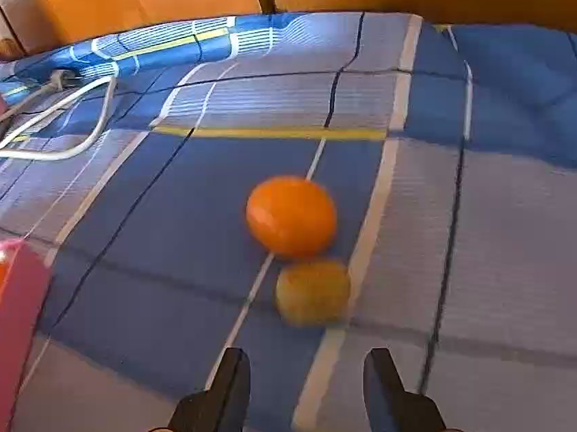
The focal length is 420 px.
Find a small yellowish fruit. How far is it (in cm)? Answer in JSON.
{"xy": [313, 291], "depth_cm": 15.0}
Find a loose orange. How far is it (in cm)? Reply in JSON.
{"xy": [290, 215], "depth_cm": 16.8}
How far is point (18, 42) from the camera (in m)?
0.428
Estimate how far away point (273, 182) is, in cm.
17.6
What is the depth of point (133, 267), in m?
0.200
